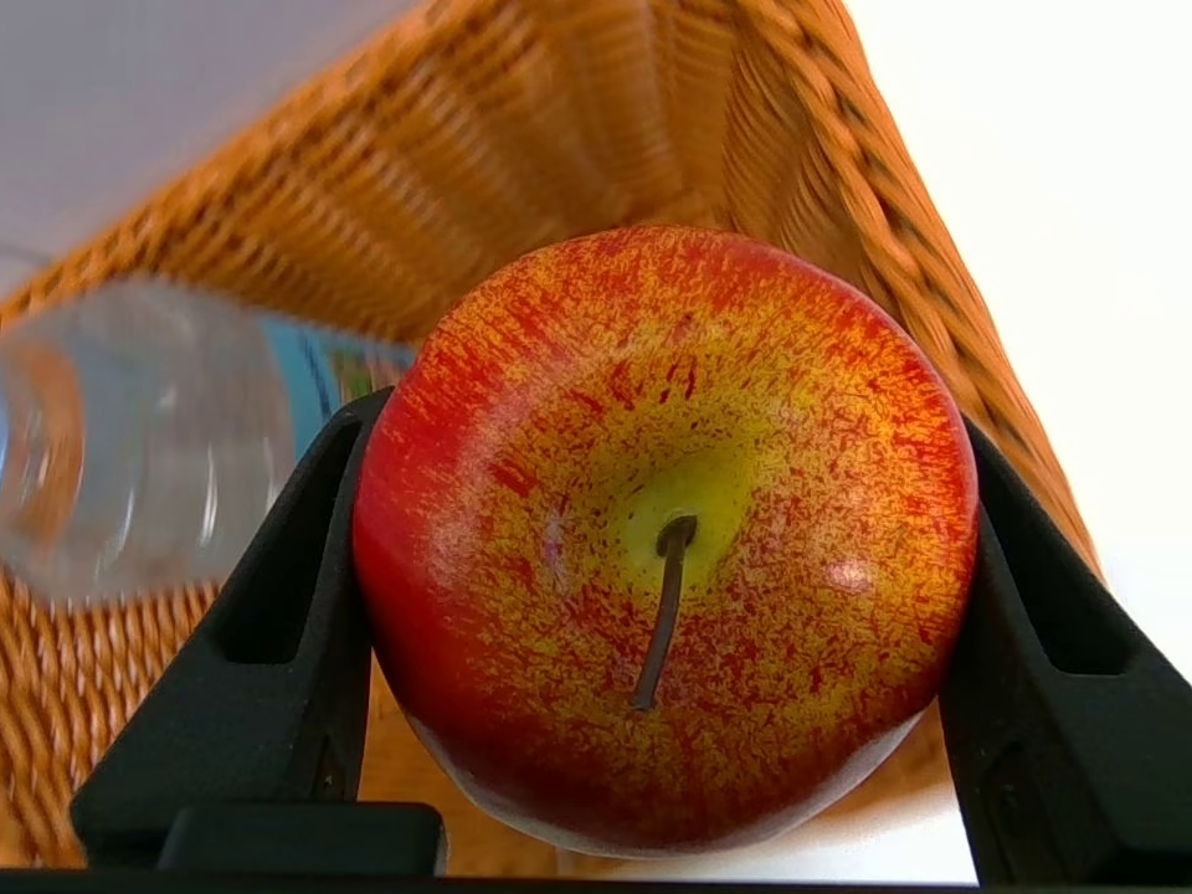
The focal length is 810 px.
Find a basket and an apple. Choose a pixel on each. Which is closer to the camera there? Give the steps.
Basket: pixel (538, 160), depth ≈ 23.2 cm
Apple: pixel (663, 533), depth ≈ 8.6 cm
Depths: 8.6 < 23.2
Closer: apple
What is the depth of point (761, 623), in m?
0.085
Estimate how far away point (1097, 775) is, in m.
0.069
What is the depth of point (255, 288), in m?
0.247
